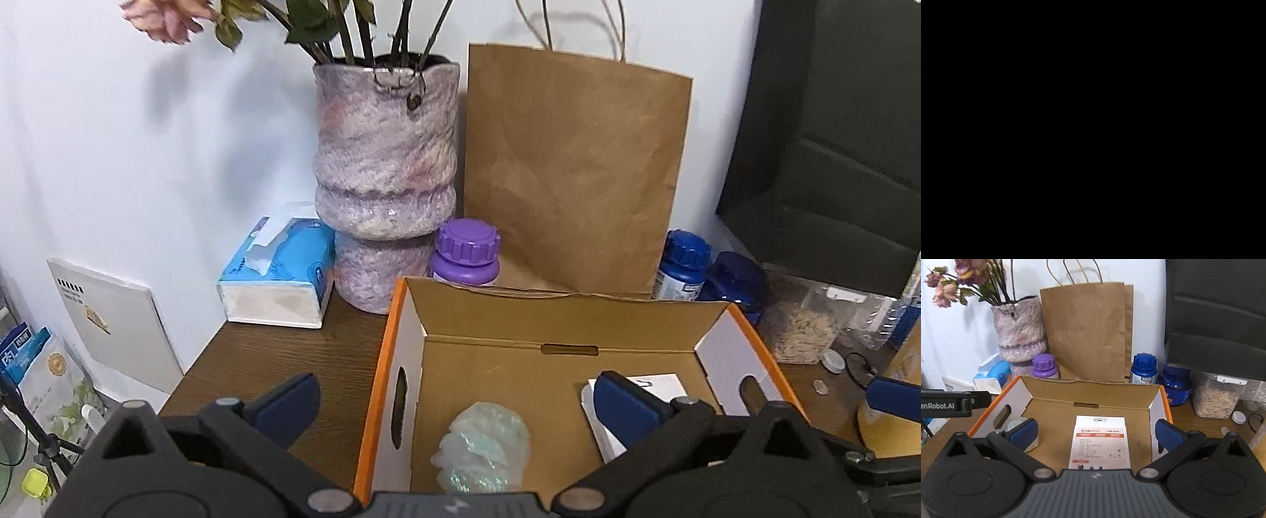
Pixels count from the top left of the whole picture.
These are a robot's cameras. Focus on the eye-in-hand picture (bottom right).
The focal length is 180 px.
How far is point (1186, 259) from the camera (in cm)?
21.6
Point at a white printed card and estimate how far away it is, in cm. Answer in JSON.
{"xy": [1098, 440], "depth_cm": 29.1}
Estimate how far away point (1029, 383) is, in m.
0.41
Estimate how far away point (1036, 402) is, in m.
0.42
